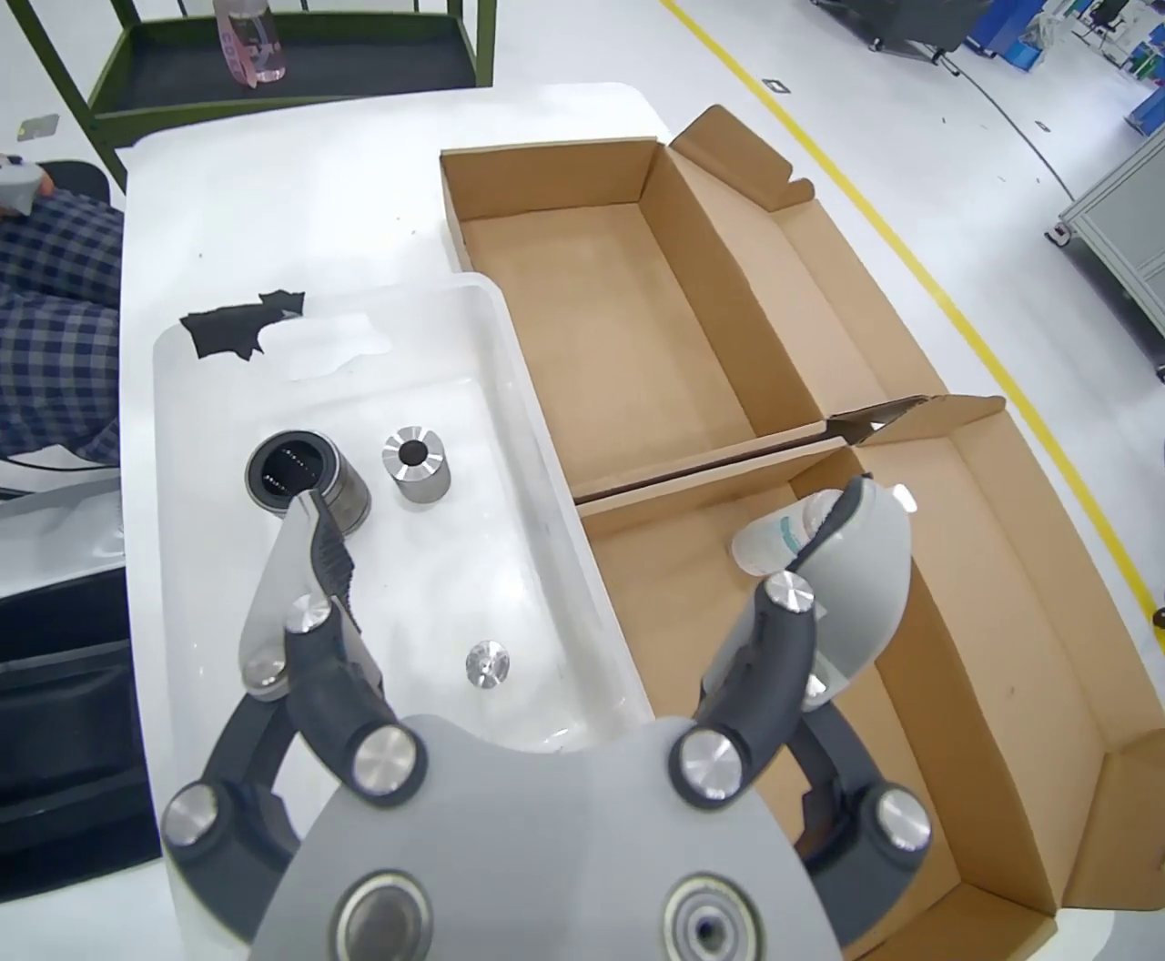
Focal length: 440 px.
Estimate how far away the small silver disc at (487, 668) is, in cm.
26.6
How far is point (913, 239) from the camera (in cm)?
156.1
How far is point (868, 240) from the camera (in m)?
1.514
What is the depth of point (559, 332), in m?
0.381
